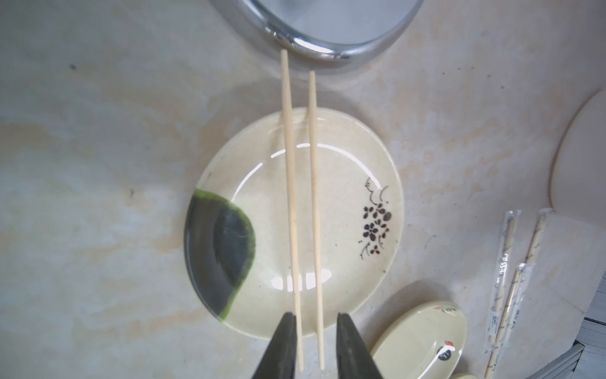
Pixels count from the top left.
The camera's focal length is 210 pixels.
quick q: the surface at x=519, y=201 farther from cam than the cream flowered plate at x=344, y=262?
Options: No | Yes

Yes

